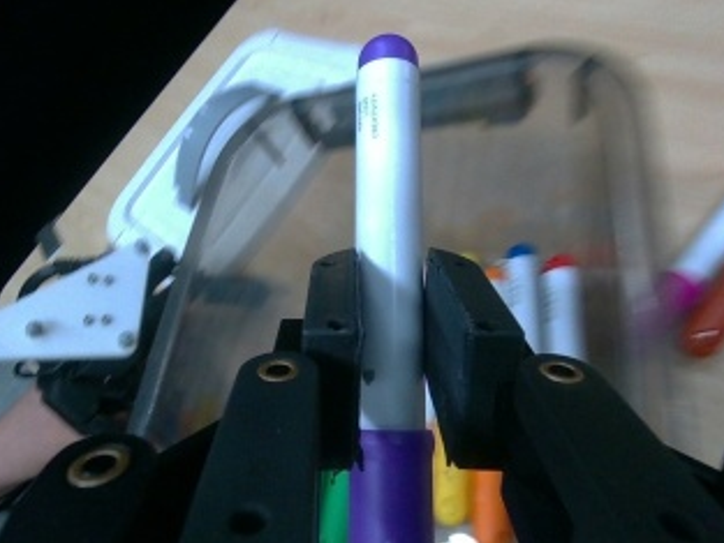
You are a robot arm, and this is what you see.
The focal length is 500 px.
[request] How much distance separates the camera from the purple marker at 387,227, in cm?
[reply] 10 centimetres
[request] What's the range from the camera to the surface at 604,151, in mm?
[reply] 158 millimetres
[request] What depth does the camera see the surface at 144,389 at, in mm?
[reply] 182 millimetres
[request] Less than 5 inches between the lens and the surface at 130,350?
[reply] no
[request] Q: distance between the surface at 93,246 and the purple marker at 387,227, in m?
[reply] 0.43 metres
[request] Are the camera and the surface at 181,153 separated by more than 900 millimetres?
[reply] no
